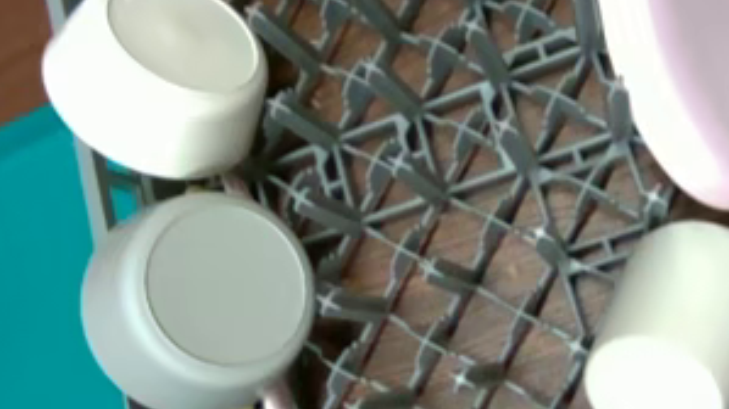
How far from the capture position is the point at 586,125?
1.416 ft

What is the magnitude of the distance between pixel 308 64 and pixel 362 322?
0.514 feet

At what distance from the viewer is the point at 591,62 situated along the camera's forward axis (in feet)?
1.405

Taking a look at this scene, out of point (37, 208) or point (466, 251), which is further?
point (37, 208)

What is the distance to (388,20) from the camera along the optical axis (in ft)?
1.511

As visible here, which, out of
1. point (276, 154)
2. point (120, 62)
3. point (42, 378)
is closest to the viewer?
point (120, 62)

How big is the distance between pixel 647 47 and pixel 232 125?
21.2cm

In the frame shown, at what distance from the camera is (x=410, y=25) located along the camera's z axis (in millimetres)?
482

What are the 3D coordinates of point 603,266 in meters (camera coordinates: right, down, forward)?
(0.127, 0.033, 0.412)

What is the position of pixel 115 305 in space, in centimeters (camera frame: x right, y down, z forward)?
(-11.4, 4.7, 37.1)

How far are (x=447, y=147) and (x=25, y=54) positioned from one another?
1.080 ft

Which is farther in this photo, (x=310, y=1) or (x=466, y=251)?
(x=310, y=1)

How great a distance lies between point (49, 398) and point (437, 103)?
319 millimetres

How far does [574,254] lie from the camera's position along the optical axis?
42.0cm

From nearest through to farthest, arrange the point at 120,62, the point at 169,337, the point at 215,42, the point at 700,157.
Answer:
1. the point at 700,157
2. the point at 169,337
3. the point at 120,62
4. the point at 215,42

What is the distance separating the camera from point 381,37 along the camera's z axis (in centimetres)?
48.2

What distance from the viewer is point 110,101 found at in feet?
1.307

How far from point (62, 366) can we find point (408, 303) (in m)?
0.243

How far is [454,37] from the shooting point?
0.459m

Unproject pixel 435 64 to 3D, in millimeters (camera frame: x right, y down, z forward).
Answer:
(41, -80, 454)

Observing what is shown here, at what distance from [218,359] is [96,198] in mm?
115

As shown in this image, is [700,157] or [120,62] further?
[120,62]

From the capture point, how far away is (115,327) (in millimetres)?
372
